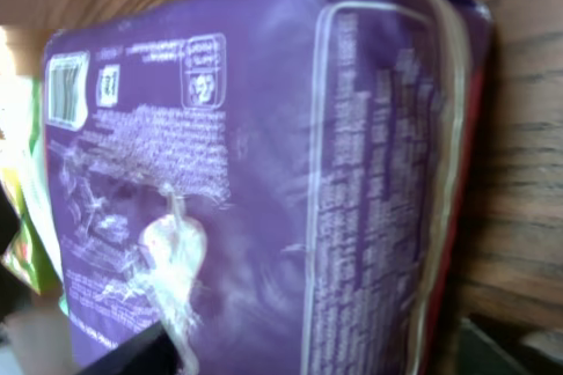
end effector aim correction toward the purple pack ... 0.8 centimetres to the left, then 5.9 centimetres up
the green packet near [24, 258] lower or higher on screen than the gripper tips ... higher
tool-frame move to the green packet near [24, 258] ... 23.0 centimetres to the left, then 9.2 centimetres down, then 17.1 centimetres forward
